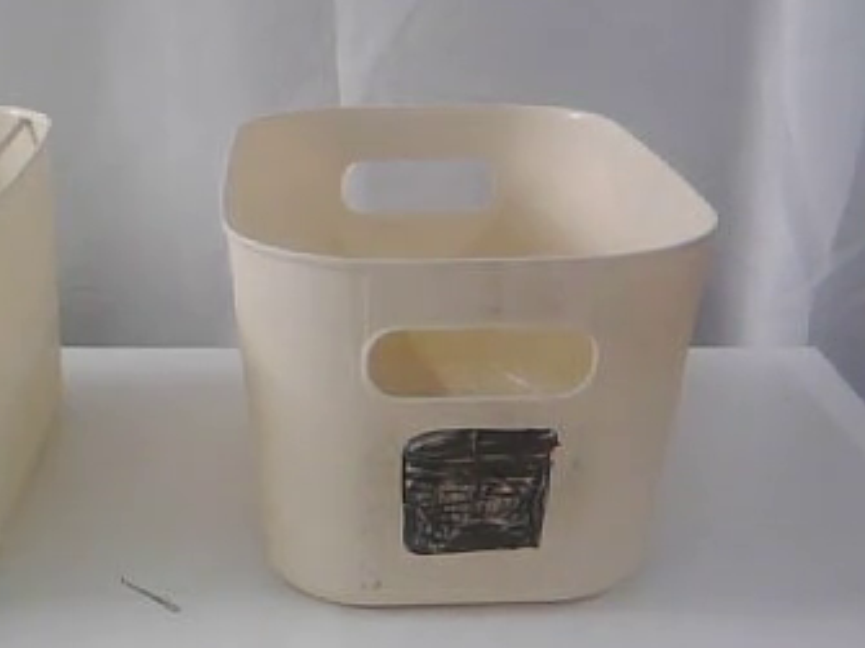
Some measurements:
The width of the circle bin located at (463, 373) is 5.7 in.
